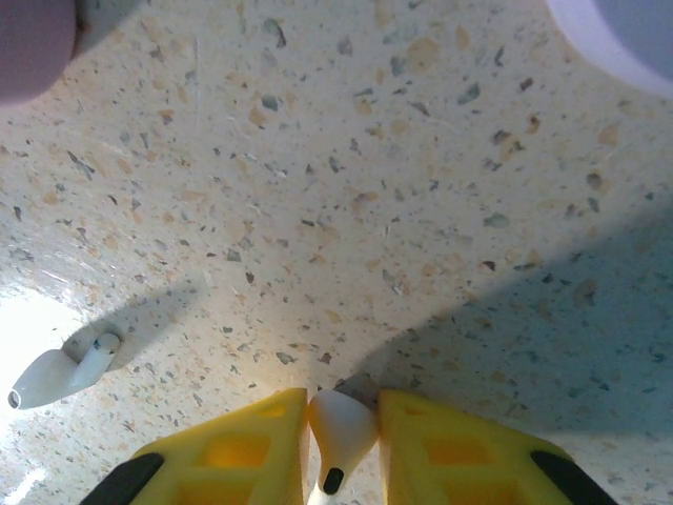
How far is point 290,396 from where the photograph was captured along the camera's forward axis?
8.5 centimetres

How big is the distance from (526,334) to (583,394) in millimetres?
17

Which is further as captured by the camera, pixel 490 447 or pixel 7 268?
pixel 7 268

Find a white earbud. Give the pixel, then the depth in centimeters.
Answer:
[339, 426], 8.5 centimeters

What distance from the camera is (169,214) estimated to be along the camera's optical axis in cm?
8.4

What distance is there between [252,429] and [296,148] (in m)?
0.05

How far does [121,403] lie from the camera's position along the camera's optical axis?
0.12 m

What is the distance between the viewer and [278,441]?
2.64 inches

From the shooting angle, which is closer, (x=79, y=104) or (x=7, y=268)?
(x=79, y=104)

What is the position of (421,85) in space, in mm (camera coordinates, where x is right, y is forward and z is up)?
(13, 62, 26)

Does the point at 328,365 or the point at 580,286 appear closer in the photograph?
the point at 580,286

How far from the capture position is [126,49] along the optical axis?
0.07 meters

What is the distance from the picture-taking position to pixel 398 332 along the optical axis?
8.2 centimetres

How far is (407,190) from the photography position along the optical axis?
69mm

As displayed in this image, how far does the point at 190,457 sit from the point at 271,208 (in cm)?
4.4

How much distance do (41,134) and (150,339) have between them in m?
0.05

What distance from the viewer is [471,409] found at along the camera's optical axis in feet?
0.28

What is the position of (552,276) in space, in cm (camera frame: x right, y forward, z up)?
(3.6, 6.9, -0.3)
